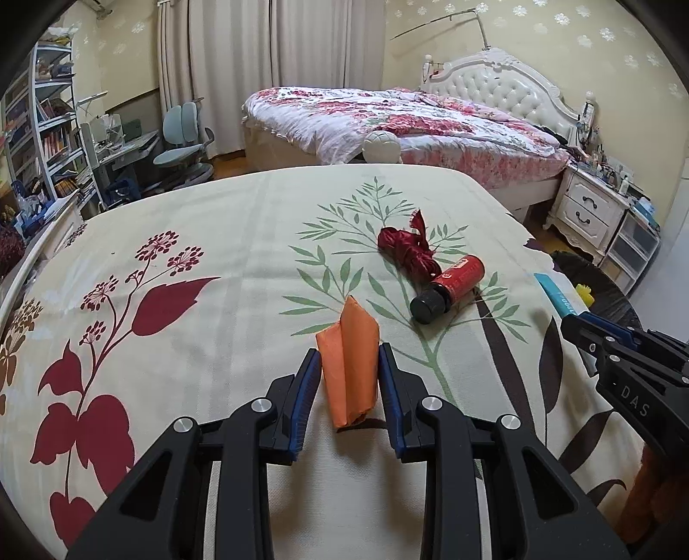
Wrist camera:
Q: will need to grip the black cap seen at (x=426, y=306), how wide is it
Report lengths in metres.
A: 0.023 metres wide.
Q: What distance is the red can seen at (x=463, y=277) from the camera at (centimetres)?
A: Looks like 17.1 centimetres.
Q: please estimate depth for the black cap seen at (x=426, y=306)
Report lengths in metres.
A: The depth is 0.157 metres.
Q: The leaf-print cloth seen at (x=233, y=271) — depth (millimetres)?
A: 204 millimetres.
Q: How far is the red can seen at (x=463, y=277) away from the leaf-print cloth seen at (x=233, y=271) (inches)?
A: About 7.0 inches apart.
